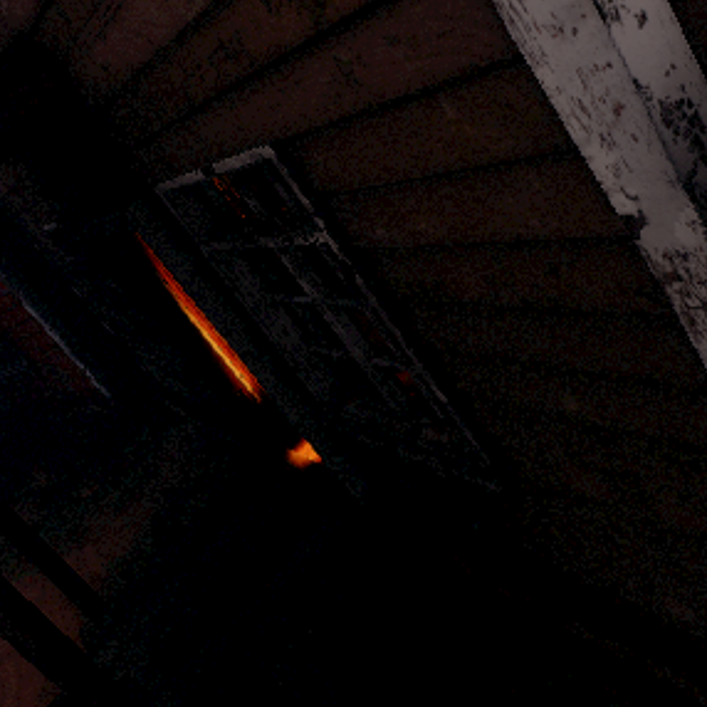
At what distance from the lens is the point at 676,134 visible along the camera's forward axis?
137cm

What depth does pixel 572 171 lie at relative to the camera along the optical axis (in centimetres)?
160

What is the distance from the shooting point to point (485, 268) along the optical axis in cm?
210

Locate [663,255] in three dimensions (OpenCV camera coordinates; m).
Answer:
(0.60, -0.20, 1.54)

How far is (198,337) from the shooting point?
5.95m

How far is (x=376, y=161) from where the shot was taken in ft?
6.89

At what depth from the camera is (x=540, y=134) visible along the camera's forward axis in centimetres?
157

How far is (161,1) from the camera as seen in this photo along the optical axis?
7.60ft

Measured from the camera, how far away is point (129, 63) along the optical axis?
285cm

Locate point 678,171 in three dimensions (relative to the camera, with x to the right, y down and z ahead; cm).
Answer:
(57, -33, 138)

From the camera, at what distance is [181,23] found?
2.33 metres

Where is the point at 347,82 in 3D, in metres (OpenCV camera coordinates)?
(-0.02, -0.68, 1.93)
